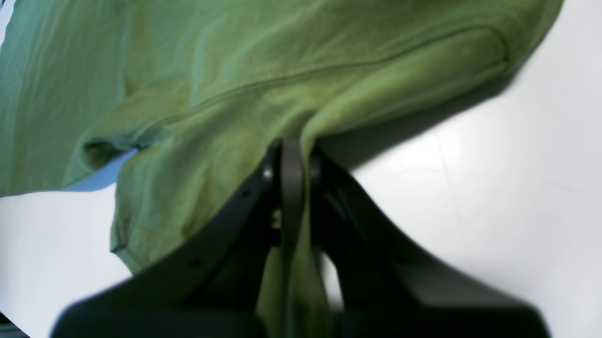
Need to know the nearer one: the point at (x=476, y=207) or the point at (x=28, y=246).
=> The point at (x=476, y=207), by the look of it.
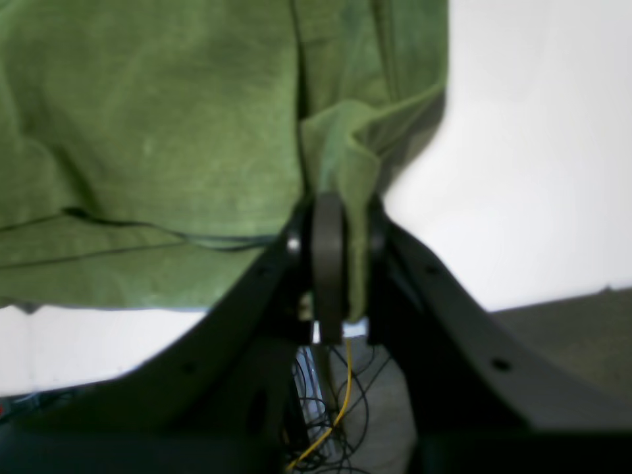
Need to know the nearer one: the point at (x=58, y=41) or the point at (x=494, y=334).
=> The point at (x=494, y=334), by the look of it.
